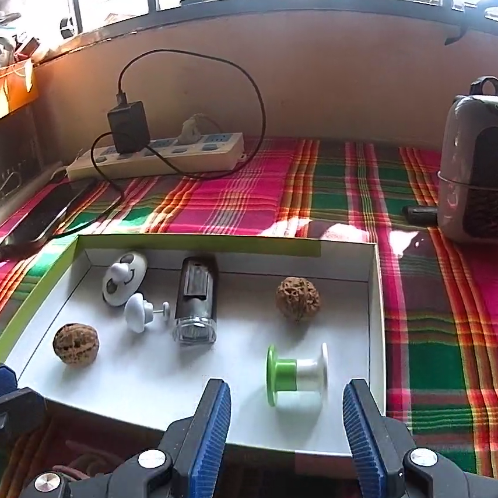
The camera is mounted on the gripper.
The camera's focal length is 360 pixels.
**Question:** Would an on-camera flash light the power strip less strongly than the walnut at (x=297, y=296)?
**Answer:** yes

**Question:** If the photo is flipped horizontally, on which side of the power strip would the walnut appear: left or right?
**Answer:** left

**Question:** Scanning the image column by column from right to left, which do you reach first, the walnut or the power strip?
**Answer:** the walnut

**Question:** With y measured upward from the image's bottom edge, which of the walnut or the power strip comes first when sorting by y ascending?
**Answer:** the walnut

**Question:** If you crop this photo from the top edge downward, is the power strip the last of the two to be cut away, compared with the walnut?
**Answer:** no

